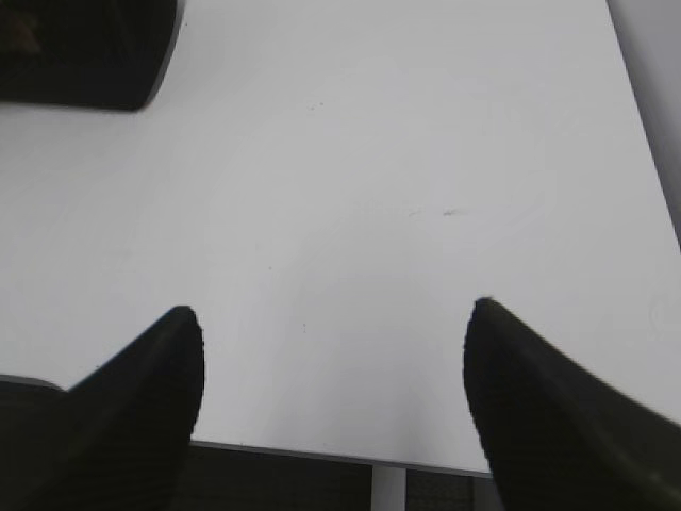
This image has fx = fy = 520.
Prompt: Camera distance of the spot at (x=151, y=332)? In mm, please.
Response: 102 mm

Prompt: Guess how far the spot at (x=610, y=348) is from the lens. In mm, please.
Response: 342 mm

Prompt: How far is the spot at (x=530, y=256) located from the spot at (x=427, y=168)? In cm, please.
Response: 9.9 cm

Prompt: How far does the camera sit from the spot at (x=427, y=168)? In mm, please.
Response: 401 mm

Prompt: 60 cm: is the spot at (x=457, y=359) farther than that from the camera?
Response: no

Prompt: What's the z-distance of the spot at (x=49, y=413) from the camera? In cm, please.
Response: 7.7 cm

